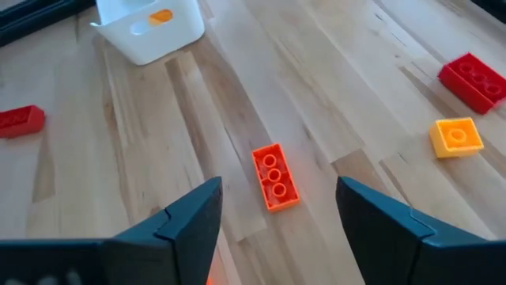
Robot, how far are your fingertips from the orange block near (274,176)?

Looks like 15.4 centimetres.

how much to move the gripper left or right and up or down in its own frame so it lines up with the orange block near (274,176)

It's 0.6 centimetres to the right and 6.8 centimetres down in the gripper's frame.

